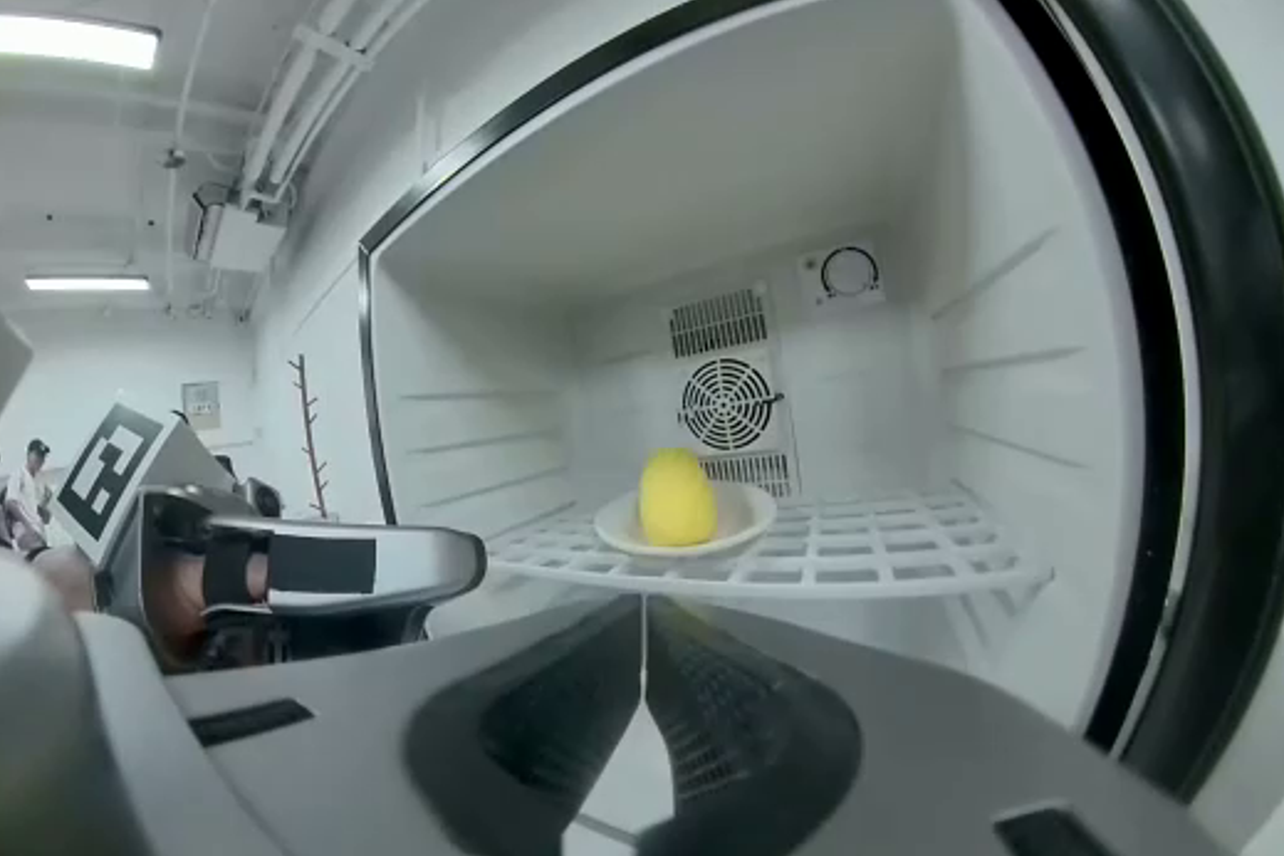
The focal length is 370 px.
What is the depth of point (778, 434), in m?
0.309
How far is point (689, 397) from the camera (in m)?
0.341
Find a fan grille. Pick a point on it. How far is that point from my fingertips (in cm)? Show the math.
Where the fingertips would meet: at (622, 585), depth: about 10.7 cm
Fan grille: at (726, 402), depth: about 32.2 cm
Ahead = object depth - fingertip depth = 32.2 - 10.7 = 21.5 cm
Right of the fingertips: about 7.7 cm
Down from the fingertips: about -6.0 cm
Straight-line distance = sqrt(ahead^2 + right^2 + down^2) = sqrt(21.5^2 + 7.7^2 + (-6.0)^2) = 23.6 cm
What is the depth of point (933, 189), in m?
0.165
